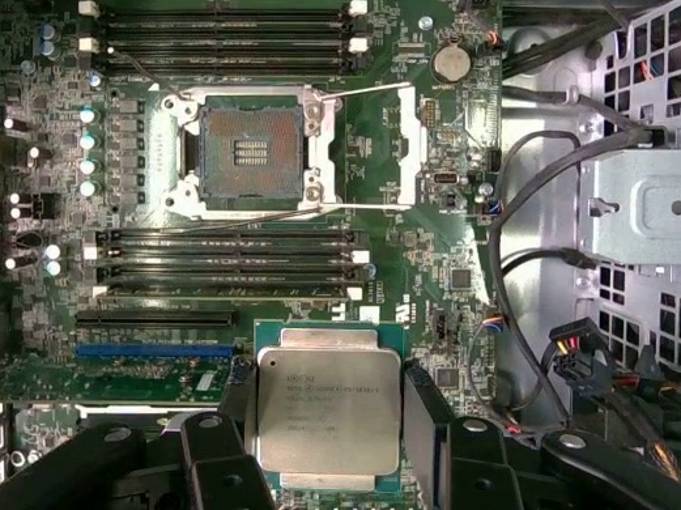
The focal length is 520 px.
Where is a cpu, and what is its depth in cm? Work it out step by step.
Location: (328, 402)
Edges: (329, 327), (329, 487)
Apparent size = 487 − 327 = 160 px
Actual size ≈ 4.8 cm
Depth = focal length × actual size / apparent size = 520 × 4.8 / 160 = 15.6 cm
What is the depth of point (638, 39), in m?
0.271
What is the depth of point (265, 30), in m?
0.293
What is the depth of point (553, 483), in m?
0.099
